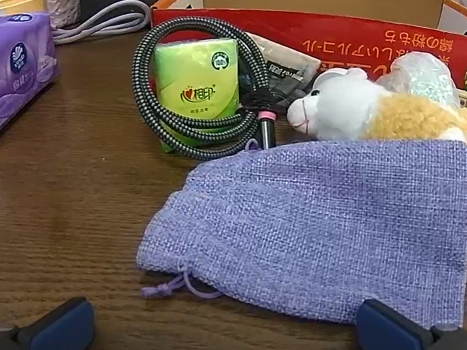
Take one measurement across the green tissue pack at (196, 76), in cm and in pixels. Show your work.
True size ~ 4.9 cm
Edge pixels: (194, 40), (200, 120)
Apparent size = sqrt((200 - 194)**2 + (120 - 40)**2) = 80 px
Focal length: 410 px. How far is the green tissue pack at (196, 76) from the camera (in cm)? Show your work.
Depth = focal length * true size / apparent size = 410 * 4.9 / 80 = 25.1 cm
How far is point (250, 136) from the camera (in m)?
0.243
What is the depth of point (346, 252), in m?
0.168
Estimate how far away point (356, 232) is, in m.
0.172
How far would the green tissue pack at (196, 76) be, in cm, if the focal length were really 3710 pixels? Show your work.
Depth = focal length * true size / apparent size = 3710 * 4.9 / 80 = 227.2 cm
